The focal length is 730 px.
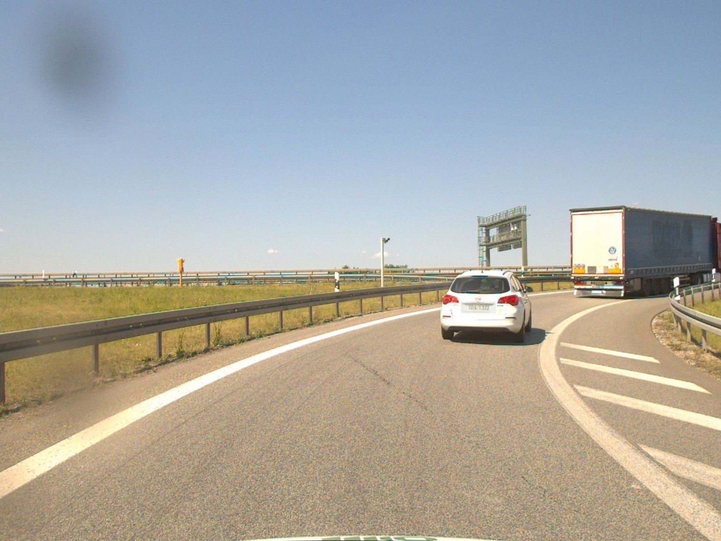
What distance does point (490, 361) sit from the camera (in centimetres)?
1230

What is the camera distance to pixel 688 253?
1580 inches

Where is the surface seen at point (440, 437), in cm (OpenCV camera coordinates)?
(73, 146, 668)

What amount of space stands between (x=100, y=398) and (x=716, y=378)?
8.83 metres

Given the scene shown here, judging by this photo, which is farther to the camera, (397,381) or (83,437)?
(397,381)

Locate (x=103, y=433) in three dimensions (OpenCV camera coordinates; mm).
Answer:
(-2303, 1392, 6469)

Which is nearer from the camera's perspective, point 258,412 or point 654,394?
point 258,412

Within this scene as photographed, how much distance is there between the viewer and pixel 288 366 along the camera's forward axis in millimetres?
11159

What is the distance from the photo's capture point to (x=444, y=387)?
9.45 meters

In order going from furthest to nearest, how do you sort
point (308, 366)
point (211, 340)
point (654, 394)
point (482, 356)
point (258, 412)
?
1. point (211, 340)
2. point (482, 356)
3. point (308, 366)
4. point (654, 394)
5. point (258, 412)

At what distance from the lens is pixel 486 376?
10711mm

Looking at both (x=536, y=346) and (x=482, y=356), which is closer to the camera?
(x=482, y=356)

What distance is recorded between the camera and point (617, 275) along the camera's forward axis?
32.9 m

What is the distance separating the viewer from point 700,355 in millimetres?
13848

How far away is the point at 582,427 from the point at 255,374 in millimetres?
4725

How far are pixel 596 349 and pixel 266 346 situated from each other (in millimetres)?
6493

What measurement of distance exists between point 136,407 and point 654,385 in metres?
6.90

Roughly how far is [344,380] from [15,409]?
413 cm

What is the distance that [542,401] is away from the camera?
885 cm

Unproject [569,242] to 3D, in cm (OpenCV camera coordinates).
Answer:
(971, -124, 3415)

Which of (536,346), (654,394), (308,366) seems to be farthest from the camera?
(536,346)

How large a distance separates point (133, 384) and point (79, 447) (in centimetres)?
324

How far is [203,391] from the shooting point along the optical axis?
866 centimetres
